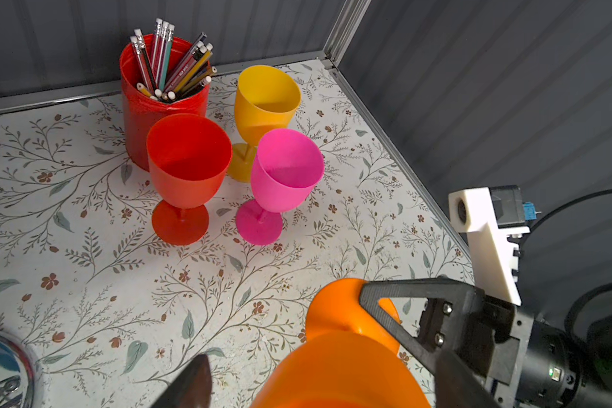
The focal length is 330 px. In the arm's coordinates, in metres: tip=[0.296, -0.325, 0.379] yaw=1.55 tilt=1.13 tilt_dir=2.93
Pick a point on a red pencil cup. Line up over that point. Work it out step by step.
Red pencil cup: pixel (142, 112)
Going straight down, the gripper lands at: (305, 379)
Offset right in the picture ≈ -0.132 m
Offset up in the picture ≈ 0.280 m
Picture right, in the arm's axes = (cos(yaw), sin(yaw)) = (cos(1.55), sin(1.55)) = (0.021, 1.000)
Picture up, in the arm's axes = (-sin(yaw), cos(yaw)) = (-1.000, 0.021)
Move = offset right × picture right + offset up × picture up = -0.132 × (0.021, 1.000) + 0.280 × (-1.000, 0.021) = (-0.283, -0.126) m
New position = tip + move = (0.296, -0.325) + (-0.283, -0.126) = (0.013, -0.451) m
Length of the move = √((-0.283)² + (-0.126)²) = 0.310 m
Lined up already (within 0.02 m)? 0.310 ≥ 0.02, so no
